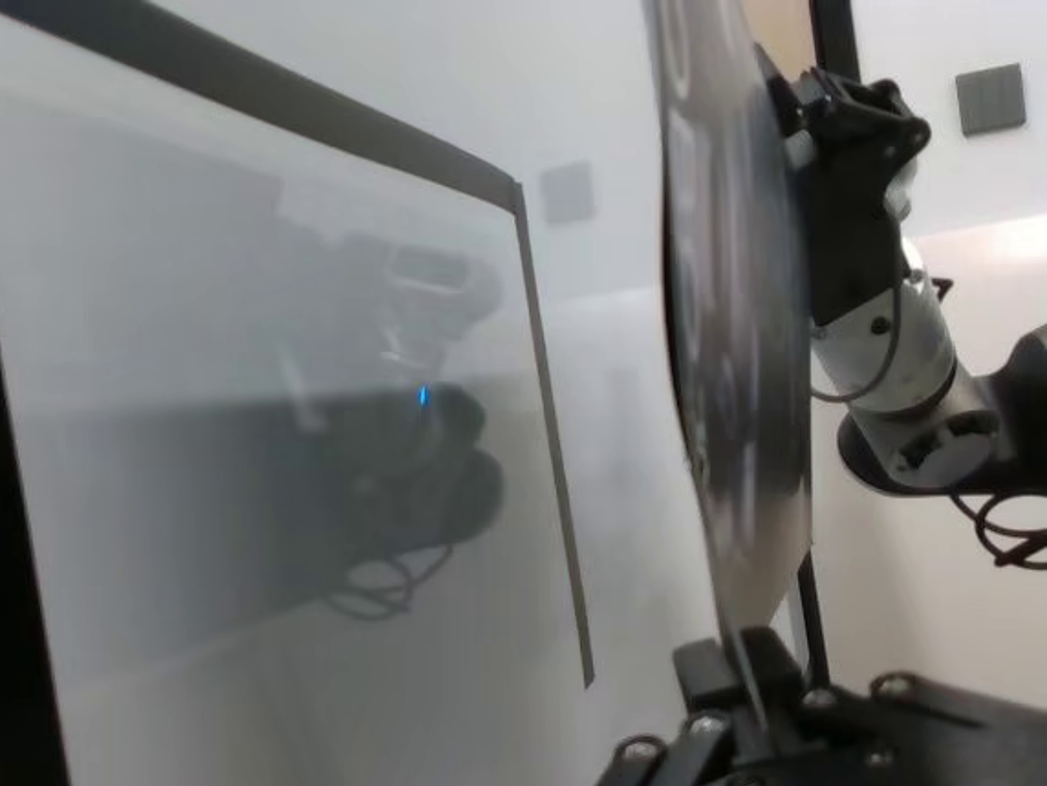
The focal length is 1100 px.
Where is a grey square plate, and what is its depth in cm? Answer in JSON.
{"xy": [991, 96], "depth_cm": 160.7}
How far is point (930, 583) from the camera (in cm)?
153.4
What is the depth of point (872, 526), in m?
1.560
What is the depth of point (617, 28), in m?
0.694
